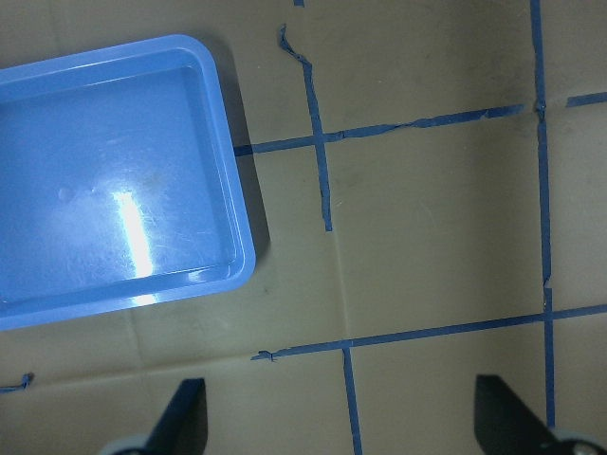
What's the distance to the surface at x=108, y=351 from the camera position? The surface at x=108, y=351 sits about 52.7 cm away.
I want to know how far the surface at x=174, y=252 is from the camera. Looks like 50.1 cm.
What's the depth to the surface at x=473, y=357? I'd say 52.3 cm.
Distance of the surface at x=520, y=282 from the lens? Roughly 50.4 cm from the viewpoint.
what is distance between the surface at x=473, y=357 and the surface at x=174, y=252 37.1 cm or so.
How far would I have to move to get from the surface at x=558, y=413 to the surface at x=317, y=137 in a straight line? approx 44.5 cm
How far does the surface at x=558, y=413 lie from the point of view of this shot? Around 53.8 cm.
